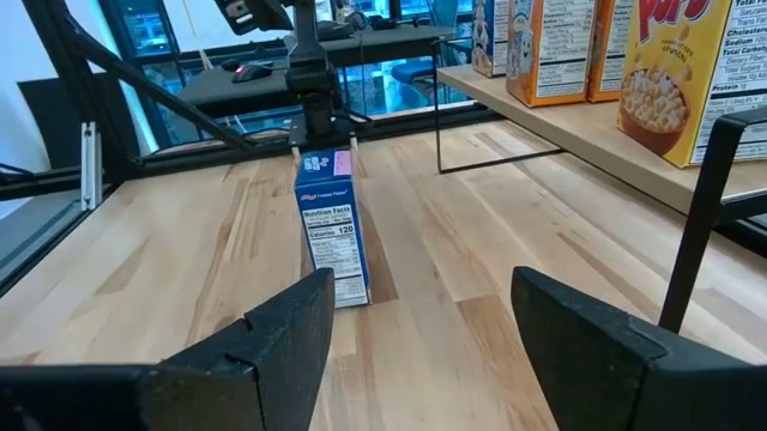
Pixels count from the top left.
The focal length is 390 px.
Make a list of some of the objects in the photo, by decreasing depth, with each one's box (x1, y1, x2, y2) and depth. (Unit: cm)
black computer mouse: [232, 62, 273, 83]; 114.5 cm
black desk: [179, 25, 454, 117]; 104.1 cm
blue cereal box: [472, 0, 509, 78]; 38.9 cm
blue cereal box: [295, 150, 369, 308]; 28.2 cm
yellow cereal box: [506, 0, 594, 107]; 27.0 cm
yellow cereal box: [586, 0, 634, 102]; 26.1 cm
yellow cereal box: [617, 0, 767, 166]; 16.6 cm

